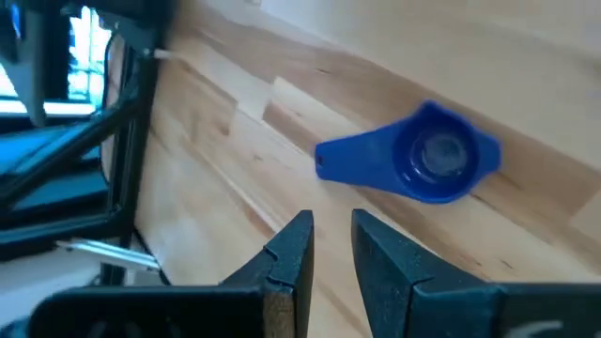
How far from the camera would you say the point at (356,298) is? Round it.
about 0.24 meters

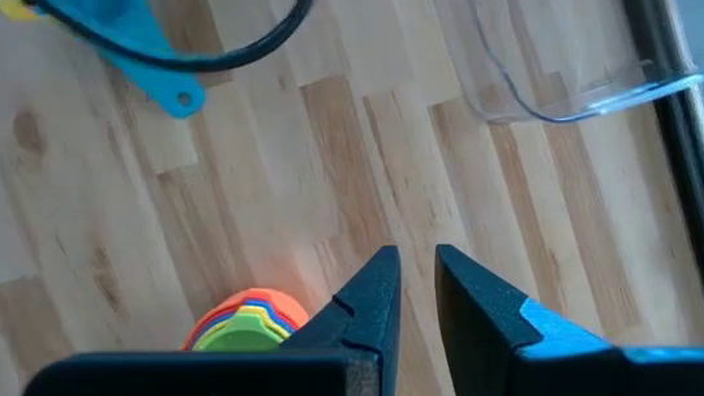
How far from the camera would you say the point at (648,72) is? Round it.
about 0.33 meters

